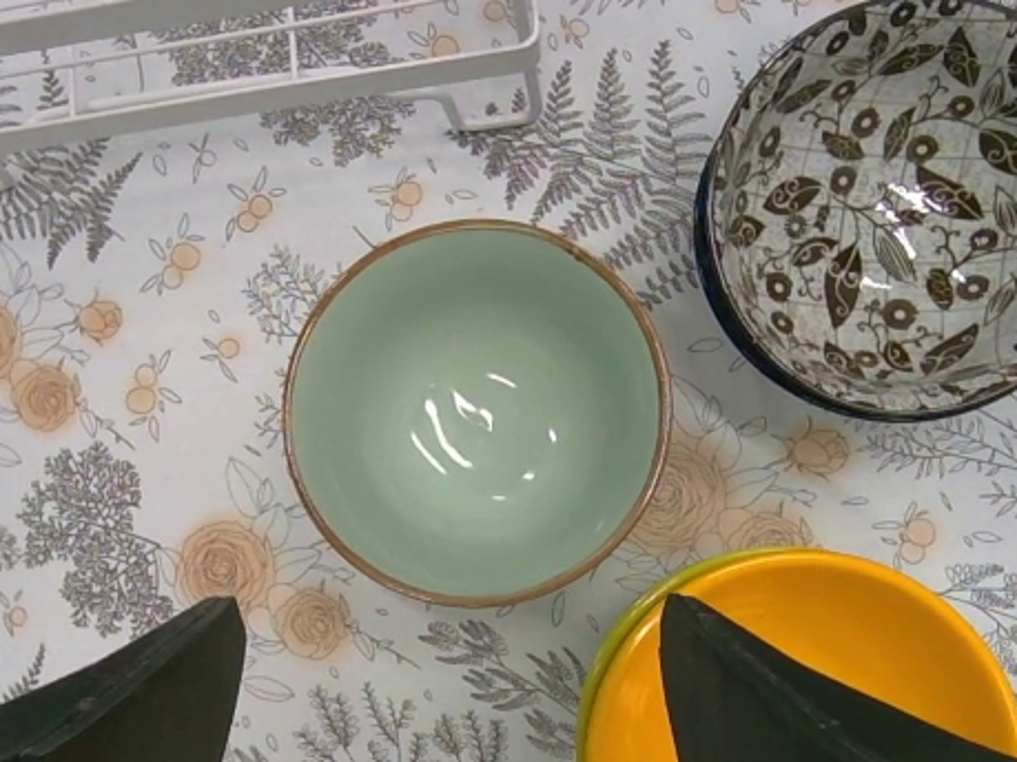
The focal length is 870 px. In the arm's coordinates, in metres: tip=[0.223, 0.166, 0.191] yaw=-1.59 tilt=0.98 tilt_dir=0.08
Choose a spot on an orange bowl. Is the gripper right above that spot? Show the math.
Orange bowl: at (858, 621)
Going straight down, the gripper lands at: (510, 605)
Offset right in the image ≈ 0.095 m
Offset up in the image ≈ -0.004 m
Image right, in the arm's axes = (cos(yaw), sin(yaw)) = (cos(-1.59), sin(-1.59)) = (-0.019, -1.000)
Image up, in the arm's axes = (-sin(yaw), cos(yaw)) = (1.000, -0.019)
Move = offset right × image right + offset up × image up = 0.095 × (-0.019, -1.000) + (-0.004) × (1.000, -0.019) = (-0.006, -0.095) m
New position = tip + move = (0.223, 0.166) + (-0.006, -0.095) = (0.217, 0.071) m
Length of the move = √((-0.006)² + (-0.095)²) = 0.095 m
Lined up (within 0.02 m)? 0.095 ≥ 0.02, so no
